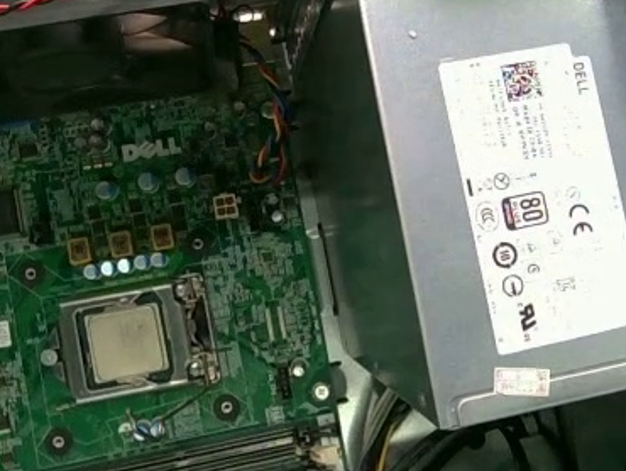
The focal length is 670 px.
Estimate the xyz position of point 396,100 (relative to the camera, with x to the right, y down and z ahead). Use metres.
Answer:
(0.022, -0.035, 0.172)

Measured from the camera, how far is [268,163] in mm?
310

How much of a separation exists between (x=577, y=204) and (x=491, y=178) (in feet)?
0.080

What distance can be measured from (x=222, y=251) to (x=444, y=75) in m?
0.161

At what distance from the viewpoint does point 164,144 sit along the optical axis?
0.305 m

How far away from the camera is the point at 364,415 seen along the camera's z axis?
32.1 centimetres

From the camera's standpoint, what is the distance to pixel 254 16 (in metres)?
0.251

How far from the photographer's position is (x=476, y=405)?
0.567 ft

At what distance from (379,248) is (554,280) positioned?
0.168ft

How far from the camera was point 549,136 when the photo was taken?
6.94 inches

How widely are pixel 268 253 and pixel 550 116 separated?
16.2cm

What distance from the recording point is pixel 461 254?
17.3cm

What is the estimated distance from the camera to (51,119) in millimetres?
299

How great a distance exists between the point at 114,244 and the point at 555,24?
0.204 metres

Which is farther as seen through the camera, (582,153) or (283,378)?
(283,378)

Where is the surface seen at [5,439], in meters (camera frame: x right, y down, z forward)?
(-0.135, 0.089, 0.292)

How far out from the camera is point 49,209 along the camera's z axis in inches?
11.75

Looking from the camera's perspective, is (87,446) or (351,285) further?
(87,446)

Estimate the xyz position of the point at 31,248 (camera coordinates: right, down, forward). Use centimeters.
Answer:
(-12.6, 0.6, 29.7)

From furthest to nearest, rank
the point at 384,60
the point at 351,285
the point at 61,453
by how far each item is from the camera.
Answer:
the point at 61,453
the point at 351,285
the point at 384,60

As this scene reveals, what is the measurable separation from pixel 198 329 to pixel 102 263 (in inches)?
2.04

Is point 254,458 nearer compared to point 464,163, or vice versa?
point 464,163

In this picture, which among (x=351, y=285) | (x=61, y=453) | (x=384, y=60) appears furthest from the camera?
(x=61, y=453)
